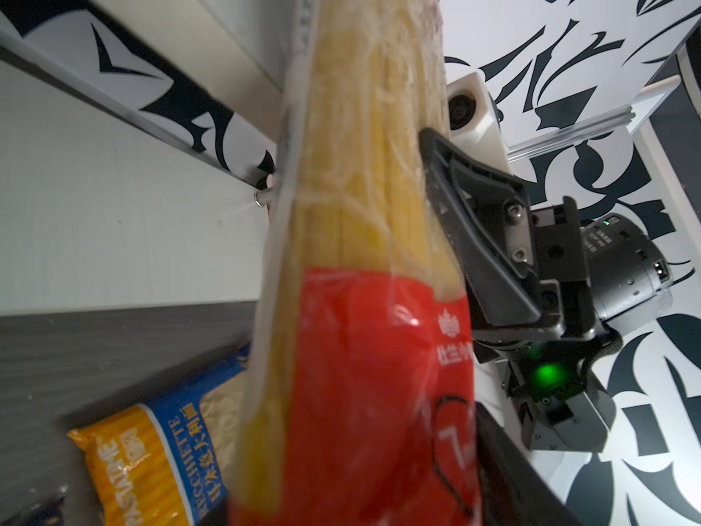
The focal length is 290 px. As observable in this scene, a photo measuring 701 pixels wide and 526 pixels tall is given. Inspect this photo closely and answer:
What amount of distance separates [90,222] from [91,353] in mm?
132

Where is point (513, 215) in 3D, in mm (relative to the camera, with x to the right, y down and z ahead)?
(73, -20, 122)

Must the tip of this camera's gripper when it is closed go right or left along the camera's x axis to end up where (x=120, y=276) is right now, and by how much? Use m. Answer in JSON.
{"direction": "left", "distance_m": 0.237}

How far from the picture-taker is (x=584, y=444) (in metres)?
0.200

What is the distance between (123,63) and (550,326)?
1.819 feet

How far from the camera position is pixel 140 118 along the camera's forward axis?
1.600 feet

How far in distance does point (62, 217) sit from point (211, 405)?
245 millimetres

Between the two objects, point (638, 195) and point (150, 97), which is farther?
point (638, 195)

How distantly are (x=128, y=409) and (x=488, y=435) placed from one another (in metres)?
0.389

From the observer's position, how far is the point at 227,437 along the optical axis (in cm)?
40.6

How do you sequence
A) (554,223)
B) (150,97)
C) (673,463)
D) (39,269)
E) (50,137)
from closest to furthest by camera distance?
(554,223), (39,269), (50,137), (150,97), (673,463)

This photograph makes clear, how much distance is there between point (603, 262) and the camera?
0.166 metres

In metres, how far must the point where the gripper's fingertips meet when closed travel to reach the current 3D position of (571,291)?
0.096

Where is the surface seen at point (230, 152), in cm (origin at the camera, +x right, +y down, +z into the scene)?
(-23.3, -20.7, 61.1)

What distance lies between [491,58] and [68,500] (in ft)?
2.470

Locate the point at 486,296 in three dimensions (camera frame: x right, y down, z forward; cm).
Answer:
(5.3, 1.2, 10.8)

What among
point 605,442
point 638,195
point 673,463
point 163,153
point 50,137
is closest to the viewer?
point 605,442

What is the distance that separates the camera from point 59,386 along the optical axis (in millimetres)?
320

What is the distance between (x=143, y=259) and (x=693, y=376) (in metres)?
1.043

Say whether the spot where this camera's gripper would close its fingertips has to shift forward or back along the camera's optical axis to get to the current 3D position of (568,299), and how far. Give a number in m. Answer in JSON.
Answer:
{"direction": "forward", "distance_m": 0.023}

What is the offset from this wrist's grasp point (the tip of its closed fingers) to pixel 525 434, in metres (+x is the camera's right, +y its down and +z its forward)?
(0.132, 0.083, 0.133)

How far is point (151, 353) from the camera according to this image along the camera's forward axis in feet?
1.320

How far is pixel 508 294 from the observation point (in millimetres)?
105

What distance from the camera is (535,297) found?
10.9cm

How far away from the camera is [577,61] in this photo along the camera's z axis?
1.663 feet

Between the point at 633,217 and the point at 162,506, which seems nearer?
the point at 162,506

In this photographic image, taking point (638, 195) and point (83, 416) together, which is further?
point (638, 195)
